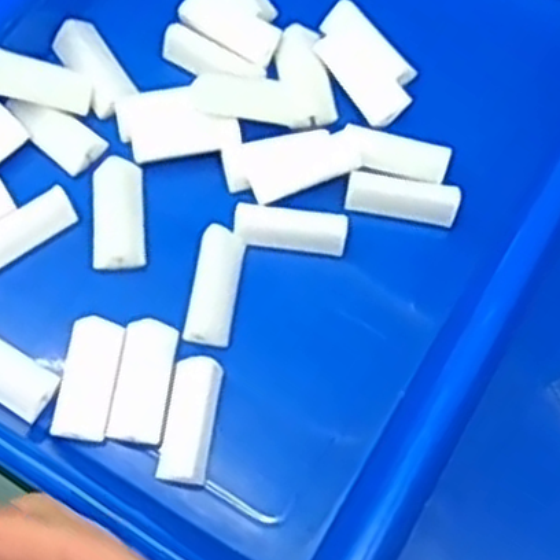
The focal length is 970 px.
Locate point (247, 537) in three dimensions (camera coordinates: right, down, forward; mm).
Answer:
(-12, 95, 360)

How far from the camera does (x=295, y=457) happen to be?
1.240ft

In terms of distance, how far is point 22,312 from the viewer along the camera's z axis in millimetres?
390

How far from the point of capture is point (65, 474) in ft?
1.210

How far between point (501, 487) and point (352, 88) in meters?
0.176

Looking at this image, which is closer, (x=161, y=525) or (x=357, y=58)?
(x=161, y=525)

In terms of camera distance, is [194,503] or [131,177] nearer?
[194,503]

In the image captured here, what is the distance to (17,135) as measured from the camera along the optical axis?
0.407 meters

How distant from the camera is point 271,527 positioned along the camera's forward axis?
360 mm

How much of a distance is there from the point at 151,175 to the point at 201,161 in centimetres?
2.2

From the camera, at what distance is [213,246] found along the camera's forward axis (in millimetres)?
388

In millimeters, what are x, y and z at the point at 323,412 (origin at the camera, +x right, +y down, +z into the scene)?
(17, 52, 387)

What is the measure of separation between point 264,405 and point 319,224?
77 mm

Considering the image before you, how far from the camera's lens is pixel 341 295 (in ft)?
1.341

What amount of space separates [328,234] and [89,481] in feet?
0.444

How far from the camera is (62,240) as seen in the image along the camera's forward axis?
396 mm

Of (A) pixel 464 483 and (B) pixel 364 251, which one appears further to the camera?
(B) pixel 364 251

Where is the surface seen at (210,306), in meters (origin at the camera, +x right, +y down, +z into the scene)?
(-0.028, 0.011, 0.384)

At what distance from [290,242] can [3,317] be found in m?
0.121

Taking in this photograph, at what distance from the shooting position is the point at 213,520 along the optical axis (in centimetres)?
36.3

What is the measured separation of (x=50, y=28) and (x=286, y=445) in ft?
0.692
